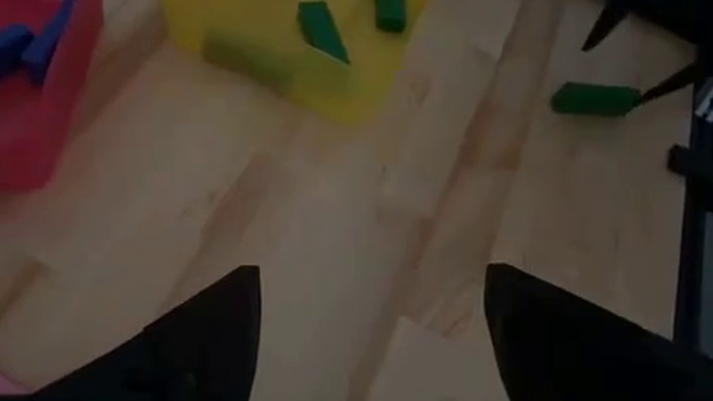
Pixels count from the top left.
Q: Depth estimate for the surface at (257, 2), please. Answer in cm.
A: Roughly 44.0 cm.
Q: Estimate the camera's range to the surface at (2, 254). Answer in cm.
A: The camera is 29.7 cm from the surface at (2, 254).
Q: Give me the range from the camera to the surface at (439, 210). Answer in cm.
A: Depth: 39.3 cm.
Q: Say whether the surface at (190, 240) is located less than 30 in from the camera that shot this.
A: yes
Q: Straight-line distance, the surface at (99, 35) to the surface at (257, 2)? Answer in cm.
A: They're about 13.3 cm apart.
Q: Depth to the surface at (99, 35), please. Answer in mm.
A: 385 mm or so.
